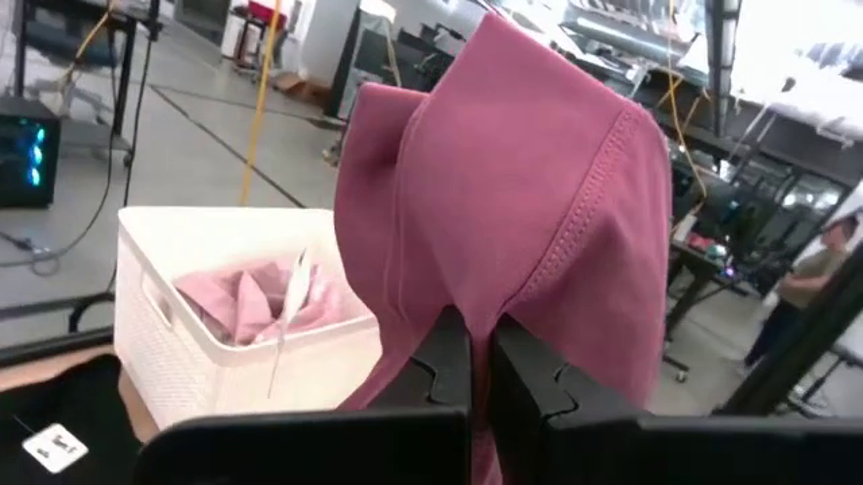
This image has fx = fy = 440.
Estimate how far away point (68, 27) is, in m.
2.61
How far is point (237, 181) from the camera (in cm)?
359.7
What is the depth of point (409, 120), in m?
0.12
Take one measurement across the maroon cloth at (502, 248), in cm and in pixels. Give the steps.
Physical size ~ 9.5 cm
Endpoints: (339, 248), (668, 248)
Apparent size = 668 - 339 = 329 px
